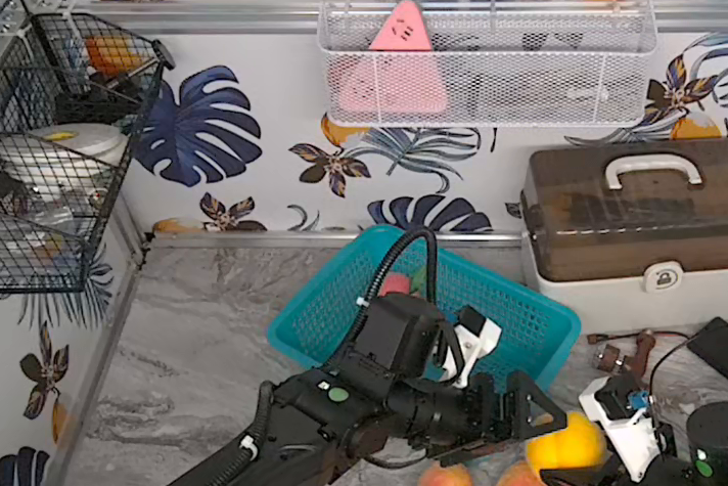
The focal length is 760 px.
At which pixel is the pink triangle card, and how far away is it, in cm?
(390, 90), 90.4 cm
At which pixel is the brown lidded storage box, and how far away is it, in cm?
(621, 232), 95.0 cm
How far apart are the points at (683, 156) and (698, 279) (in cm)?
16.9
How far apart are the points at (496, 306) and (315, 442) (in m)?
0.54
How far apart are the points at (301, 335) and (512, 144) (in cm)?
42.0
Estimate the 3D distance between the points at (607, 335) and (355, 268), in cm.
38.1
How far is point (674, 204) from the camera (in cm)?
100.5
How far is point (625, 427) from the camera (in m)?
0.66
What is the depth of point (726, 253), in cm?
102.6
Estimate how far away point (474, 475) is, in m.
0.97
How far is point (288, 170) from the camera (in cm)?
118.1
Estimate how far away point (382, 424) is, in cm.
62.0
